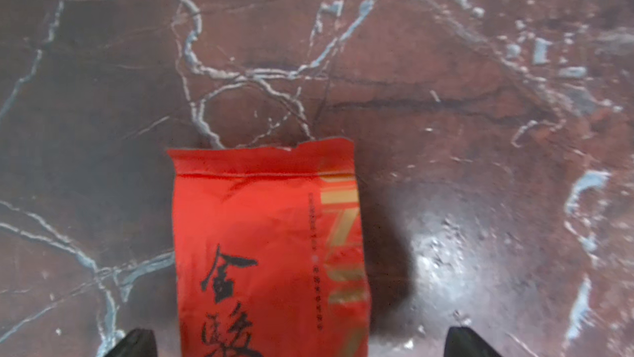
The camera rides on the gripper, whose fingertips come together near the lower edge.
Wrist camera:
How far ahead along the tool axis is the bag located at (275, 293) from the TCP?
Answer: About 0.7 centimeters.
